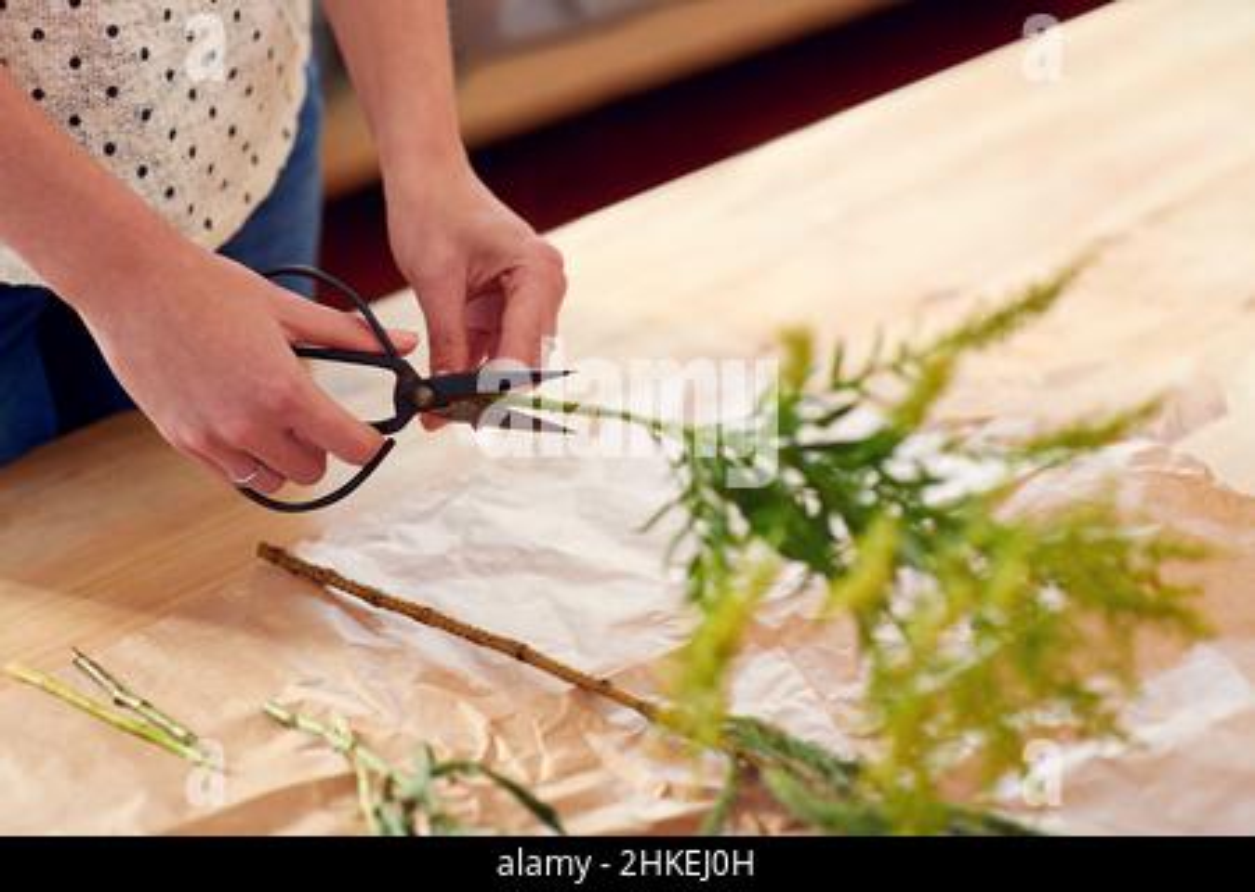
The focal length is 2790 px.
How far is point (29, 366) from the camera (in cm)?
164.6
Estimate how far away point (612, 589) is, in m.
1.449
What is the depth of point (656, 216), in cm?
186.3
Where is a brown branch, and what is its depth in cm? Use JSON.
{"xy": [458, 631], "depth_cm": 141.8}
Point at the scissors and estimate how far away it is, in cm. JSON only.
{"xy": [414, 391], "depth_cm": 142.4}
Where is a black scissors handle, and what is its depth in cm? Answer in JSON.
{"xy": [350, 358], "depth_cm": 144.2}
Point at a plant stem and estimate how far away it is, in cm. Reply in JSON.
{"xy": [564, 673], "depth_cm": 138.4}
